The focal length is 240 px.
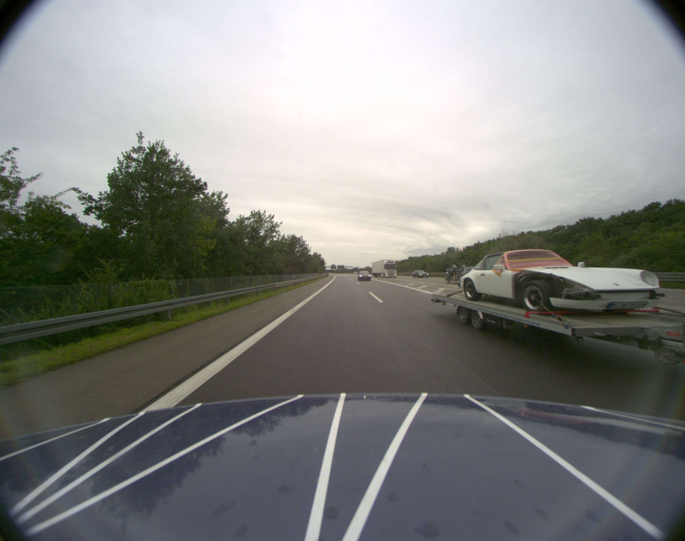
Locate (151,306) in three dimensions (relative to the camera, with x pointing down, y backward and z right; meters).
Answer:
(1.19, -8.64, -6.90)

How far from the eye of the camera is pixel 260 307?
1210 centimetres

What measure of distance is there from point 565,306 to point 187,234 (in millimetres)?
14552

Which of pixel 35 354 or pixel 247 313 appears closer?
pixel 35 354

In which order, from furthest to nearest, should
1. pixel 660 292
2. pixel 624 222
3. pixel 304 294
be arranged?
pixel 304 294, pixel 624 222, pixel 660 292

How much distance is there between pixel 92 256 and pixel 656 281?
16.1 metres

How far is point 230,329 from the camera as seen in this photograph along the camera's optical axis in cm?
748

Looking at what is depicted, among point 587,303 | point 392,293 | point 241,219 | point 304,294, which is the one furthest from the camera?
point 241,219

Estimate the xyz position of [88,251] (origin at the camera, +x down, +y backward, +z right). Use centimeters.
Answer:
(-91, -994, -1056)

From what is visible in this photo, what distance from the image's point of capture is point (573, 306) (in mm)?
3384

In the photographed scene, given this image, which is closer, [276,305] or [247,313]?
[247,313]

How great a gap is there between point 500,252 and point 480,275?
1114 inches

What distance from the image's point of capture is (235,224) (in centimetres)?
2513

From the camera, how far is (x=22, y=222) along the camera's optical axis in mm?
9776

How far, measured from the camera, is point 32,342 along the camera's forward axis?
4404 millimetres

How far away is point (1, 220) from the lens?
9.40 m

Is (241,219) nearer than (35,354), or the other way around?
(35,354)

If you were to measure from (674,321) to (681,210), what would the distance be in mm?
1059

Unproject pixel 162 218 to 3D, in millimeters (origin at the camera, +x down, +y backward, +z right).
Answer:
(-2778, -12164, -9143)

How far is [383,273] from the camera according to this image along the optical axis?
5444cm

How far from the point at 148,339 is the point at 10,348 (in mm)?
2373

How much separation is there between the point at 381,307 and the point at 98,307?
9.90 meters

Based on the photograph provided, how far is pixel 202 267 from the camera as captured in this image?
51.3ft
